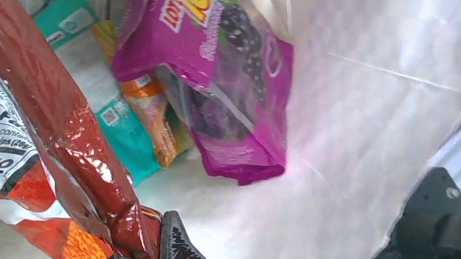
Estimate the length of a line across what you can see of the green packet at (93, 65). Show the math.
Real size ≈ 16.4 cm
Opposite edges: (54, 0), (157, 170)
Size in pixels = sqrt((157 - 54)^2 + (170 - 0)^2) = 199 px
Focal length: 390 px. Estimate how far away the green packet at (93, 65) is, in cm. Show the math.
Depth = focal length * real size / size in pixels = 390 * 16.4 / 199 = 32.1 cm
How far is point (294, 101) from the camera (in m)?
0.329
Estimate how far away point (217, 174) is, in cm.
30.7
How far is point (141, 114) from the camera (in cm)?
33.1
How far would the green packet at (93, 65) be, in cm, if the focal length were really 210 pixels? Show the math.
Depth = focal length * real size / size in pixels = 210 * 16.4 / 199 = 17.3 cm
